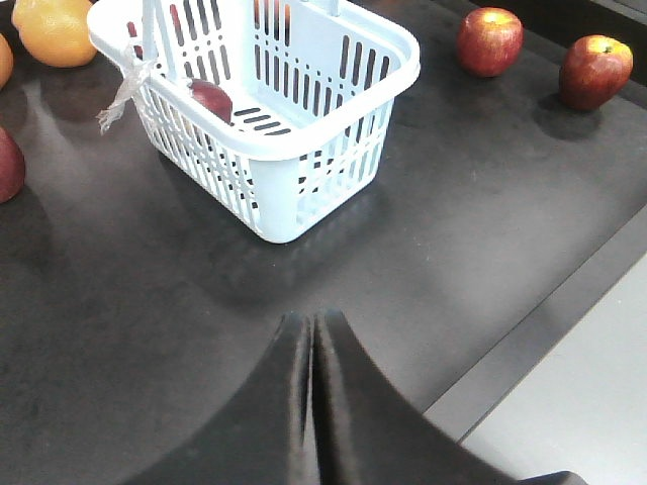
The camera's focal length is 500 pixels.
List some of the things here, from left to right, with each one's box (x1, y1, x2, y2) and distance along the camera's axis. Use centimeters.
orange fruit: [12, 0, 96, 68], 59.2 cm
white plastic basket: [88, 0, 420, 243], 53.1 cm
red apple: [190, 79, 233, 123], 51.5 cm
red apple: [457, 7, 524, 78], 59.6 cm
red apple: [559, 34, 633, 110], 54.9 cm

